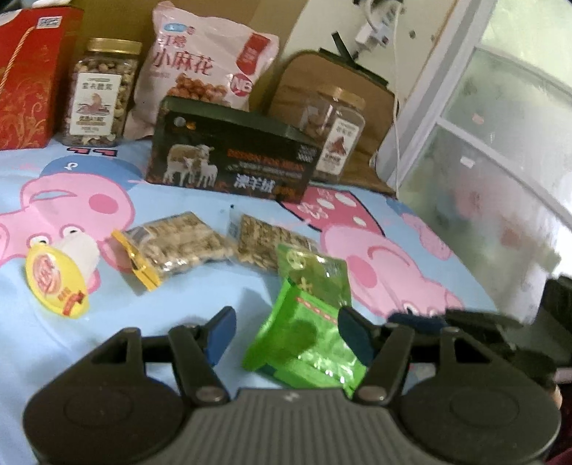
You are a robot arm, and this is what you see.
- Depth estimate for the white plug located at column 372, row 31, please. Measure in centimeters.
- Its depth is about 43.3cm.
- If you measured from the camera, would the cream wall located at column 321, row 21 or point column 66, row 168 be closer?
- I'd say point column 66, row 168.
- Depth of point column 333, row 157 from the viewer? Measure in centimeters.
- Approximately 45.9cm.
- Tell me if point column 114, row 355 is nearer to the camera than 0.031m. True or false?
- false
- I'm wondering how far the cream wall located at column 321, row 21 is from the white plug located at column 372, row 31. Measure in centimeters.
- It comes to 10.7cm.
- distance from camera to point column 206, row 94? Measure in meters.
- Maybe 0.369m.
